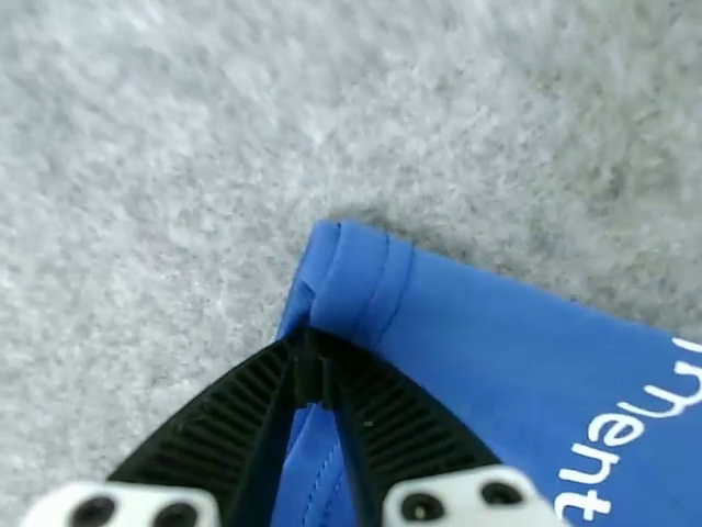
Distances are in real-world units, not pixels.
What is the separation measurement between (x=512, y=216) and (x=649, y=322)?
0.045 metres

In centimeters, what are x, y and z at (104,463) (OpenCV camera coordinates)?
(-6.3, 5.6, 13.5)

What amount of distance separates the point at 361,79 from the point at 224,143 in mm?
30

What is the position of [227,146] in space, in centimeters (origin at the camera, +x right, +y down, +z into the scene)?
(-2.2, -2.2, 10.0)

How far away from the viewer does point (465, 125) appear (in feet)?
0.325

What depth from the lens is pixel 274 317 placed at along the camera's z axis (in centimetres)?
11.6

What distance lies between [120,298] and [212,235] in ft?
0.089

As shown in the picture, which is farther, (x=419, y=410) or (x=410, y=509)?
(x=419, y=410)

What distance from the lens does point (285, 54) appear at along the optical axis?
93mm

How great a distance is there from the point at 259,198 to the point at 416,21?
0.149ft

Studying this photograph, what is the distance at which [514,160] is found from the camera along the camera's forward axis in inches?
4.04

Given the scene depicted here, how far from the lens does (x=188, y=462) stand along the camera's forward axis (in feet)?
0.275

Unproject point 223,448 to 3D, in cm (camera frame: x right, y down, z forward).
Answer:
(-2.0, 3.3, 8.7)

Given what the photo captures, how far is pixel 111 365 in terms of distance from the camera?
12.2cm

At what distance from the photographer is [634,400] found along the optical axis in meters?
0.124

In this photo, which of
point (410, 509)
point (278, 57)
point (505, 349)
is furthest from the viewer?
point (505, 349)

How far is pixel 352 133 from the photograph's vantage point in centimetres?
9.9

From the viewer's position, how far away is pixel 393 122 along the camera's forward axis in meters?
0.099

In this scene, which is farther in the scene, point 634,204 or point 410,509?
point 634,204

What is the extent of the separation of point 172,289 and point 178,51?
0.051 meters

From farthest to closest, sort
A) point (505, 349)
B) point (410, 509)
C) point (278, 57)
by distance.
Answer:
1. point (505, 349)
2. point (278, 57)
3. point (410, 509)

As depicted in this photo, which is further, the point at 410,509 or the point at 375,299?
the point at 375,299
